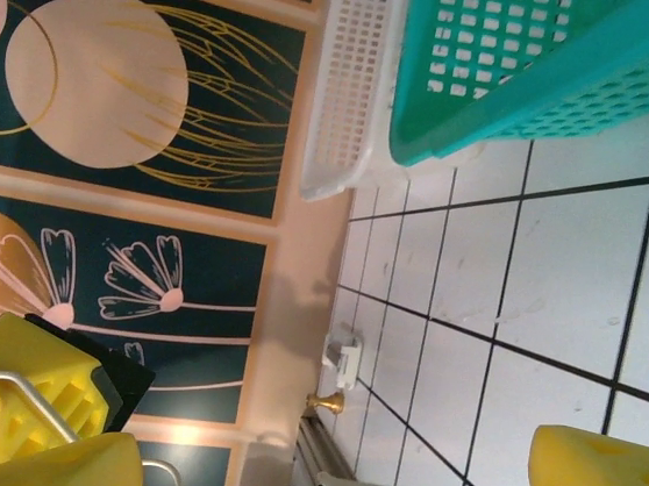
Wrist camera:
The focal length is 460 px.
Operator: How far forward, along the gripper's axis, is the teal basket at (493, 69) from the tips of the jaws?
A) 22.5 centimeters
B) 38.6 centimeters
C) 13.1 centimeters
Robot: A
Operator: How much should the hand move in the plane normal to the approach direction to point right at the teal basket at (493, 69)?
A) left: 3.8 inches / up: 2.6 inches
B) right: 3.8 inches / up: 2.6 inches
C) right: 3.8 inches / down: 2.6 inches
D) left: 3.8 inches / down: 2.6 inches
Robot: B
